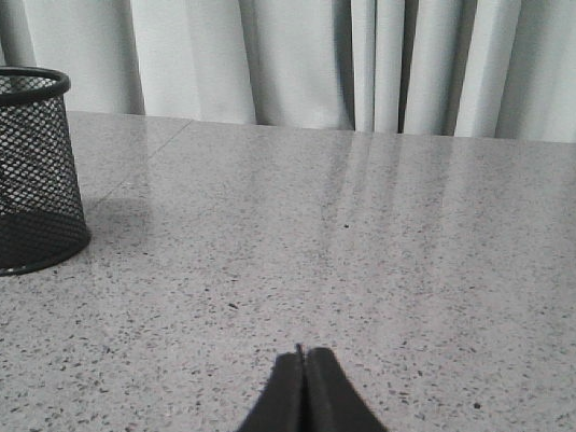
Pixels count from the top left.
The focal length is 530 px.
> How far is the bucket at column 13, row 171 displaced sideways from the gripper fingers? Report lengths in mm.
left: 147
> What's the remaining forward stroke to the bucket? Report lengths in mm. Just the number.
170
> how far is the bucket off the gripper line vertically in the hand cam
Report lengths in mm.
up: 12
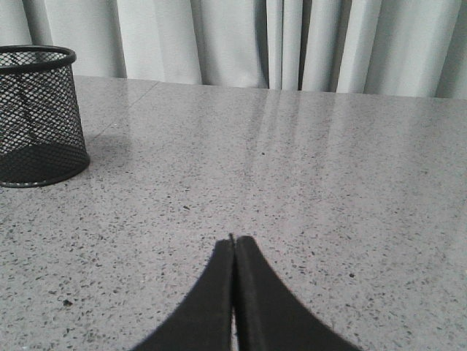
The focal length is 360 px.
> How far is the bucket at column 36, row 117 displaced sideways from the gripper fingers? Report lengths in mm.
left: 147
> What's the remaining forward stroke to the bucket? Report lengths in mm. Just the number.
169
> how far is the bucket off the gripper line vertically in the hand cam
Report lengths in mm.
up: 12
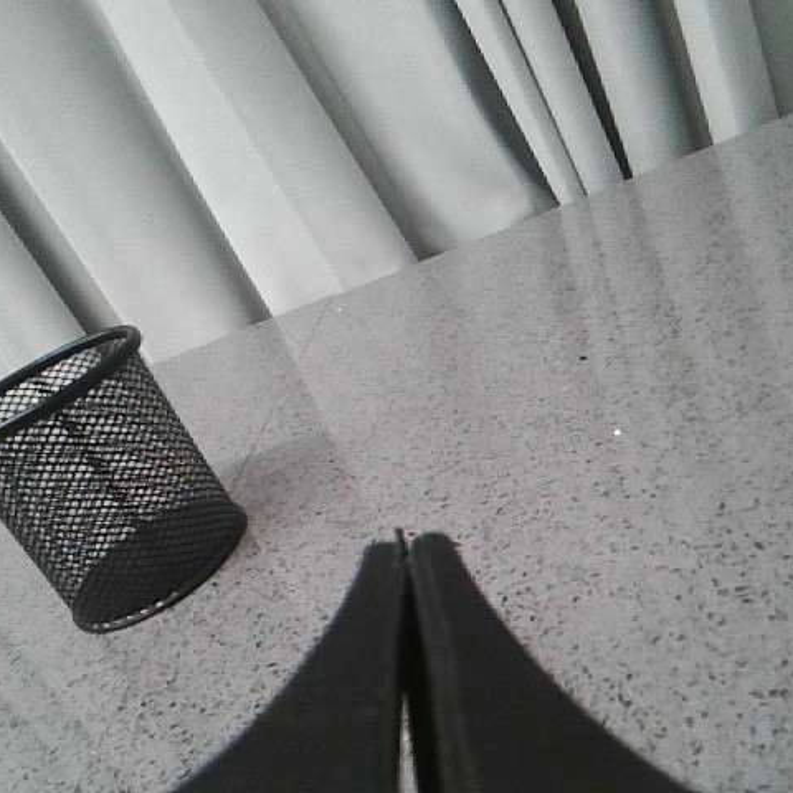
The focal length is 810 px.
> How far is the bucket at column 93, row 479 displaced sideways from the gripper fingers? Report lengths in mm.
left: 115
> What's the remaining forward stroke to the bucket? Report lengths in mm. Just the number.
171
